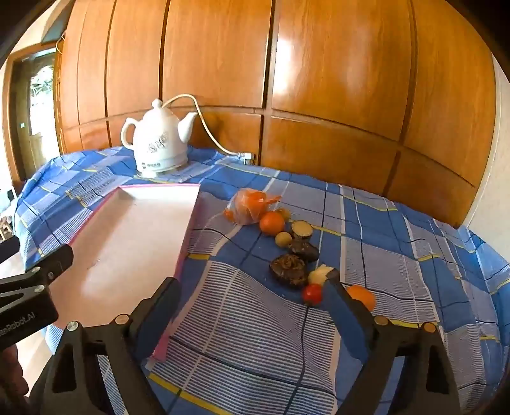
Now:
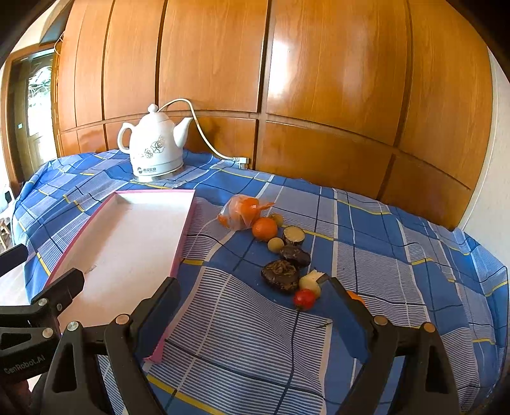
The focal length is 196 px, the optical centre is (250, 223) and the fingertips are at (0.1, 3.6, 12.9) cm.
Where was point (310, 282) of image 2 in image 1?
[319, 277]
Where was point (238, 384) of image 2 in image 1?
[246, 383]
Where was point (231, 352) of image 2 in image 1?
[239, 349]
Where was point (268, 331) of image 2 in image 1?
[278, 327]
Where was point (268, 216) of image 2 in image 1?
[275, 210]
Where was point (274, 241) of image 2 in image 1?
[282, 235]
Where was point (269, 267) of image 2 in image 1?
[277, 261]
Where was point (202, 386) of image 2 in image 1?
[208, 385]
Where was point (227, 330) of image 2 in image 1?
[234, 326]
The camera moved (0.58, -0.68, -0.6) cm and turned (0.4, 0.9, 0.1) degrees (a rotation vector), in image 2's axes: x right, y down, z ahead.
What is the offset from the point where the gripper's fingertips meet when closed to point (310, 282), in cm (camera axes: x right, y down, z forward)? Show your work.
Same point in image 1: (319, 277)
Lens distortion: small
With the camera's turn undone = (319, 277) rotated by (-0.4, -0.9, -0.1) degrees = (316, 278)
Shift in x = 316 − 310 = 6 px, too small to triangulate
Depth ≈ 21.7 cm
Right of the camera ≈ 7.0 cm
Down from the camera ≈ 7.0 cm
Offset = (right, down, depth) − fingertips = (7.0, 7.0, 21.7) − (0.1, 3.6, 12.9) = (6.9, 3.4, 8.8) cm
Would the fingertips close on that exact spot? no
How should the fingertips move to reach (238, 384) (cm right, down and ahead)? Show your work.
Same point in image 1: (246, 383)
Lens distortion: too large to triangulate
Depth ≈ 13.0 cm
Right of the camera ≈ -1.1 cm
Down from the camera ≈ 14.3 cm
Offset = (right, down, depth) − fingertips = (-1.1, 14.3, 13.0) − (0.1, 3.6, 12.9) = (-1.2, 10.7, 0.1) cm
Would the fingertips close on that exact spot? no
